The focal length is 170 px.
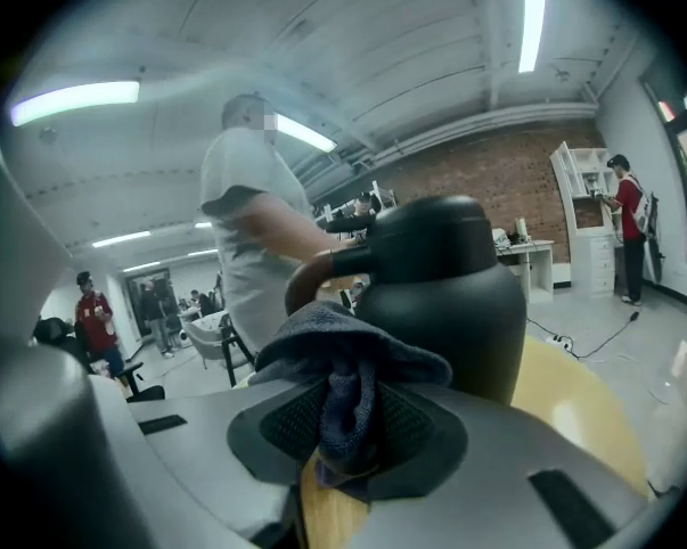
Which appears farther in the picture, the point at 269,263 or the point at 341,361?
the point at 269,263

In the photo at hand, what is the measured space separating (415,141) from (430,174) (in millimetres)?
612

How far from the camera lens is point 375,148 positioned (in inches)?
102.94

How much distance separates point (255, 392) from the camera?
0.07 meters

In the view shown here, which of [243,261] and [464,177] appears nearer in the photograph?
[243,261]

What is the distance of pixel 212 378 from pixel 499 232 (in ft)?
13.46

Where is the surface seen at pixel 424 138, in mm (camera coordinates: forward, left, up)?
(2144, -1207, 2123)

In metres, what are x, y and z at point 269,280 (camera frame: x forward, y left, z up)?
(0.443, 0.197, -0.015)

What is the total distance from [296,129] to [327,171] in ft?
4.47

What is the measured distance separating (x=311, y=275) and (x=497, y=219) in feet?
10.49

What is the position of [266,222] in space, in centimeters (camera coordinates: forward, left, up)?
(35.3, 16.7, 11.3)

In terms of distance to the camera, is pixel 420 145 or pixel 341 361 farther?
pixel 420 145

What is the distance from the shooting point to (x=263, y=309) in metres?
0.45

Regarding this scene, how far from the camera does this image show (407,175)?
2.79 metres

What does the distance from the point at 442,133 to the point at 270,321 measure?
326.8 centimetres

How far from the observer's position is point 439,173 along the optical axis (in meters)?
2.46

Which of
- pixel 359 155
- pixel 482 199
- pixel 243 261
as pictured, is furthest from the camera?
pixel 359 155

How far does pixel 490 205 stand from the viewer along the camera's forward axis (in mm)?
2092

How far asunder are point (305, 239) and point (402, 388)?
33.5 centimetres

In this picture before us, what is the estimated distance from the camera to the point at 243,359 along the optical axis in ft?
3.52

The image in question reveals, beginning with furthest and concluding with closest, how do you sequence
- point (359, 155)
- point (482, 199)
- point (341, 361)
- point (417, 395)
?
point (359, 155), point (482, 199), point (341, 361), point (417, 395)

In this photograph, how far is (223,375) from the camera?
1754 millimetres

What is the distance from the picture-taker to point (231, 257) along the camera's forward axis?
0.45m
